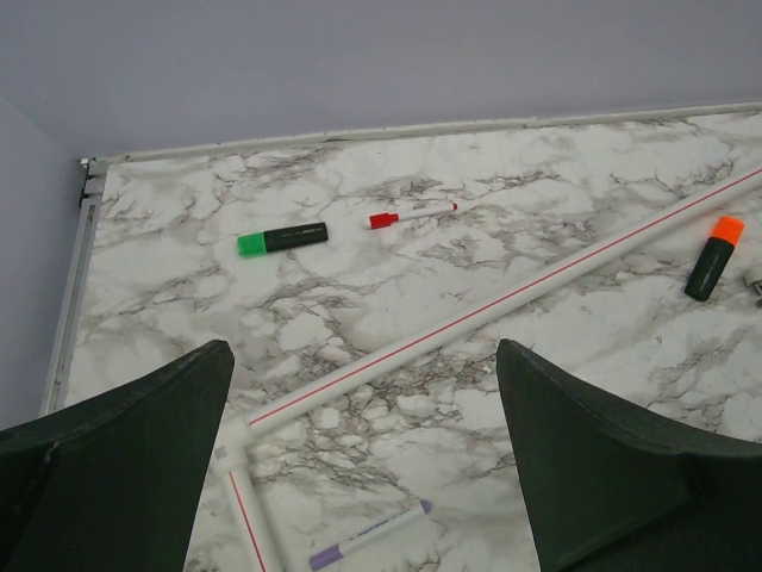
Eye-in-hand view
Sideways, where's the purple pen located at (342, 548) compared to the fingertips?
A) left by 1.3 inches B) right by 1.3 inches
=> A) left by 1.3 inches
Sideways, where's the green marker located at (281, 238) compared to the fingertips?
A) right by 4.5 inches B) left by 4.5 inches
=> B) left by 4.5 inches
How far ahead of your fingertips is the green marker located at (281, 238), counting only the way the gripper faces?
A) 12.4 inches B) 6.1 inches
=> A) 12.4 inches
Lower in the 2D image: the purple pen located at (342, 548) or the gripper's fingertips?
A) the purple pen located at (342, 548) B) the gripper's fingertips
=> A) the purple pen located at (342, 548)
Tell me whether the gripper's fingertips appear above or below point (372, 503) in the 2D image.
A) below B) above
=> B) above
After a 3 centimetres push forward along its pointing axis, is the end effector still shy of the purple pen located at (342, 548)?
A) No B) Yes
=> A) No
